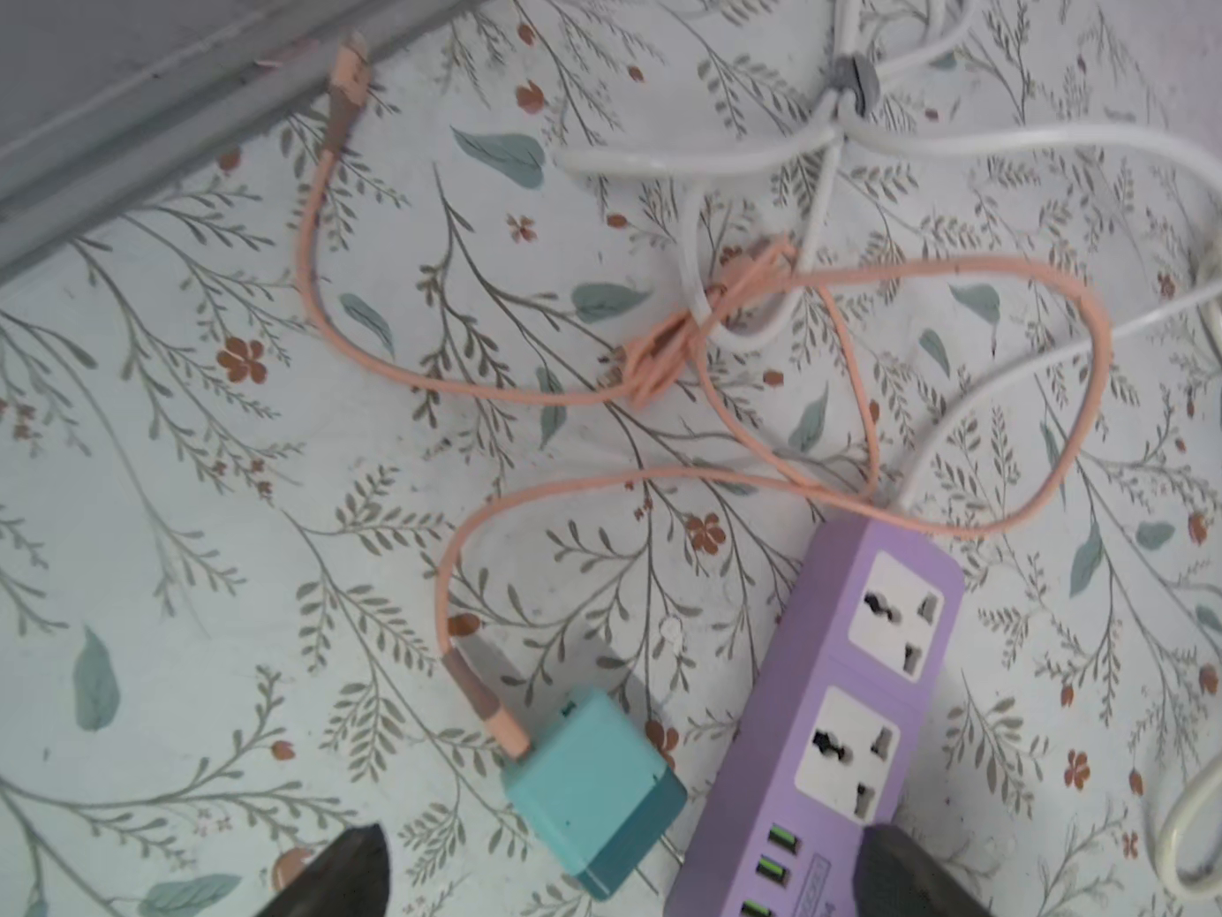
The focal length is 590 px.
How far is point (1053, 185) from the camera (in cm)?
29.8
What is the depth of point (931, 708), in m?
0.239
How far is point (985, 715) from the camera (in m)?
0.247
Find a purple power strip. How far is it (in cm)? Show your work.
Location: (840, 701)
Edges: (736, 737), (897, 798)
Size in pixels = √((897 − 736)² + (798 − 737)²) = 172 px
True size ≈ 5.4 cm
Depth = focal length × true size / size in pixels = 590 × 5.4 / 172 = 18.5 cm
